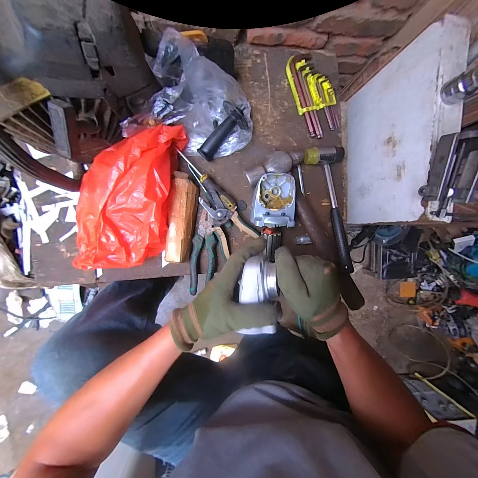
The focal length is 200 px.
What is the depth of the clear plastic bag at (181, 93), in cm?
35.7
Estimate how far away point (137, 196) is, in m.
0.338
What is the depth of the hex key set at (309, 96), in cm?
43.9
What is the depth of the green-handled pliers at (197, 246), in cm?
43.1
